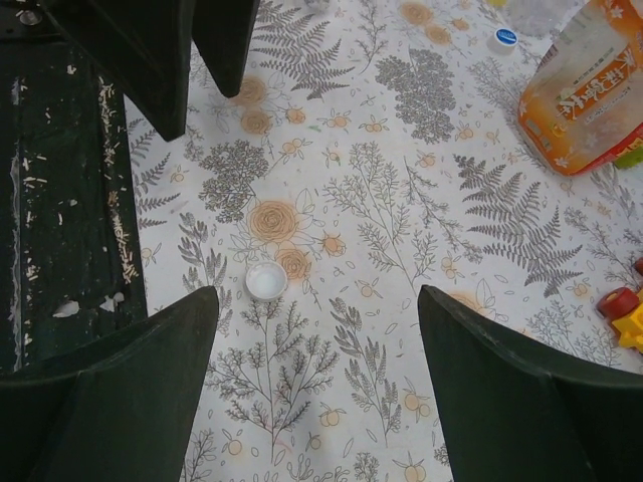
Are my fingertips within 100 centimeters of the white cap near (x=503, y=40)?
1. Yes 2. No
1. Yes
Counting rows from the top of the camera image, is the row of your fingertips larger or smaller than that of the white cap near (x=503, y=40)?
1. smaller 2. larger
2. larger
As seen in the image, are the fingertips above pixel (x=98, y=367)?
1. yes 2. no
1. yes
